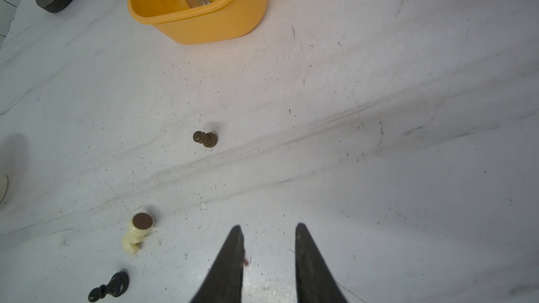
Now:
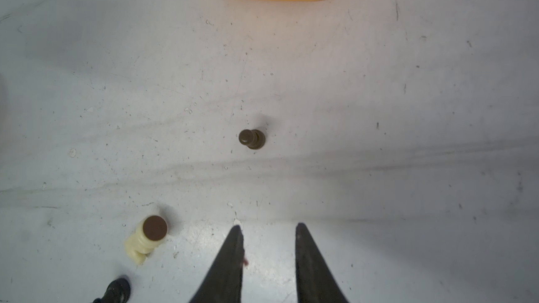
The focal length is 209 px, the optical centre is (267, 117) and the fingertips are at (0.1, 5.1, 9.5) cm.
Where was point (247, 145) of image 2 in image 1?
[202, 144]
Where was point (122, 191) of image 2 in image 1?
[119, 203]
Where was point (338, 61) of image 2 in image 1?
[260, 73]
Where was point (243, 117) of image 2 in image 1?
[201, 126]
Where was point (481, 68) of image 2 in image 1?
[348, 59]
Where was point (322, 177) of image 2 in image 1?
[258, 156]
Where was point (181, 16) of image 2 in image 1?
[154, 65]
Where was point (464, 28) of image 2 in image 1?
[335, 35]
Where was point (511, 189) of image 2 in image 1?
[377, 134]
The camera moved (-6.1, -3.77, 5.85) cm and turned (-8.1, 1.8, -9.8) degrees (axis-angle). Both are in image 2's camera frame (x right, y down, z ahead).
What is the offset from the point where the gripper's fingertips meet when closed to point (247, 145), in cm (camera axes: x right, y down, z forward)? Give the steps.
In image 1: (202, 144)
Lens distortion: small
Corrected for the turn = (202, 144) rotated by (8.1, -1.8, 9.8) degrees = (194, 103)
Parallax in x = 194 − 247 = -53 px
Pixels from centre = 194 − 267 = -73 px
Depth = (focal length × move right − pixels from centre × move ahead) ÷ parallax = (209 × (-6.1) − (-73) × 5.85) ÷ (-53) = (-1274.9 − (-427.05)) ÷ (-53) = -847.85 ÷ (-53) = 16.0 cm
Right of the camera = (x − centre x) × depth ÷ focal length = (247 − 267) × 16.0 ÷ 209 = -1.5 cm
Down from the camera = (y − centre y) × depth ÷ focal length = (145 − 117) × 16.0 ÷ 209 = 2.1 cm
Offset = (right, down, depth) − fingertips = (-1.5, 2.1, 16.0) − (0.1, 5.1, 9.5) = (-1.6, -3.0, 6.5) cm
Between the fingers? no
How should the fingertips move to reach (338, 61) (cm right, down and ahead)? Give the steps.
In image 1: (260, 73)
Lens distortion: small
Corrected for the turn = (260, 73) rotated by (8.1, -1.8, 9.8) degrees = (264, 40)
Parallax in x = 264 − 338 = -74 px
Pixels from centre = 264 − 267 = -3 px
Depth = (focal length × move right − pixels from centre × move ahead) ÷ parallax = (209 × (-6.1) − (-3) × 5.85) ÷ (-74) = (-1274.9 − (-17.55)) ÷ (-74) = -1257.35 ÷ (-74) = 17.0 cm
Right of the camera ≈ 5.7 cm
Down from the camera ≈ -4.2 cm
Offset = (right, down, depth) − fingertips = (5.7, -4.2, 17.0) − (0.1, 5.1, 9.5) = (5.6, -9.3, 7.5) cm
Between the fingers? no
